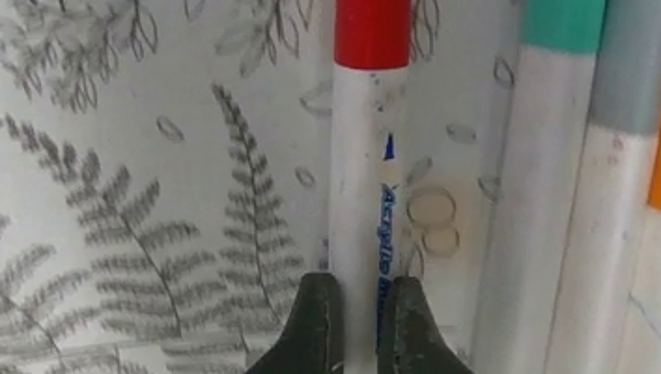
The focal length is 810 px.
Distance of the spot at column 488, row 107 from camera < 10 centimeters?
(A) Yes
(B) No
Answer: (B) No
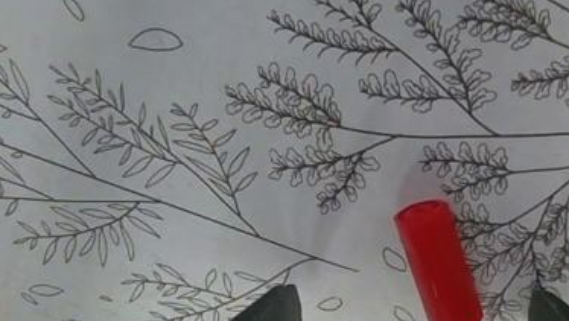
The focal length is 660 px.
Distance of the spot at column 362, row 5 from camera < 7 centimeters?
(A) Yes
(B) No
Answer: (B) No
